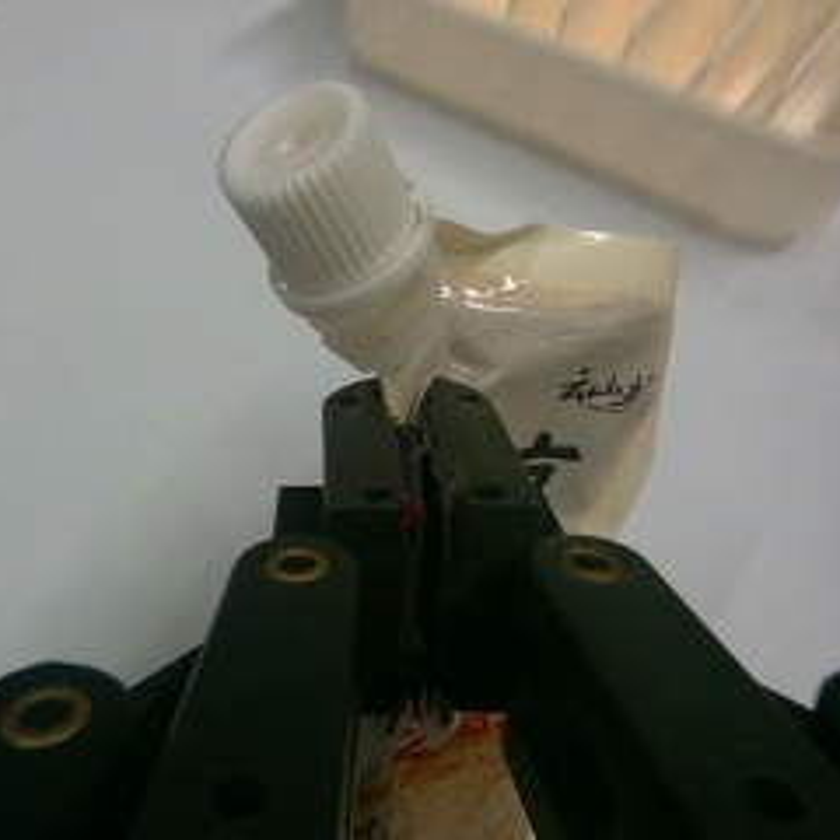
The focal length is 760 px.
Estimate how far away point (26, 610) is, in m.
0.208
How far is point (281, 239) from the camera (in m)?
0.091
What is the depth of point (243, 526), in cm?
22.3
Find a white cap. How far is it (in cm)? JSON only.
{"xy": [337, 215], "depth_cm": 8.9}
